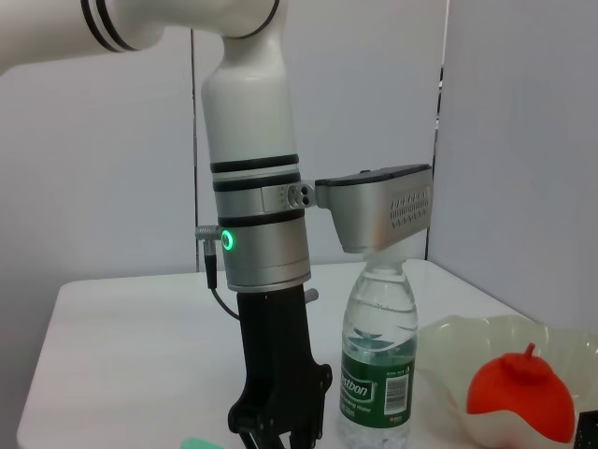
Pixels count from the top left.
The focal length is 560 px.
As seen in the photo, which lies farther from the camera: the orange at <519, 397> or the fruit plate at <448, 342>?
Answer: The fruit plate.
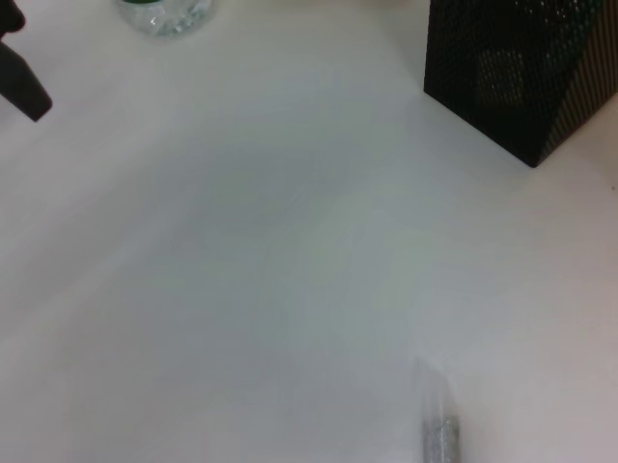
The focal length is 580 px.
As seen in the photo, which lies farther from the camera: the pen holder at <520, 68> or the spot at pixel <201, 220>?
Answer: The spot at pixel <201, 220>.
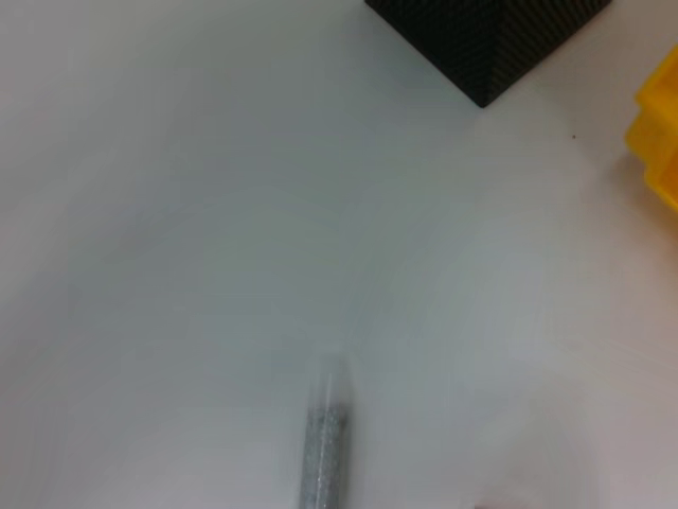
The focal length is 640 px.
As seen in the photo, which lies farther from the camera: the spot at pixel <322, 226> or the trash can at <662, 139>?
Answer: The spot at pixel <322, 226>.
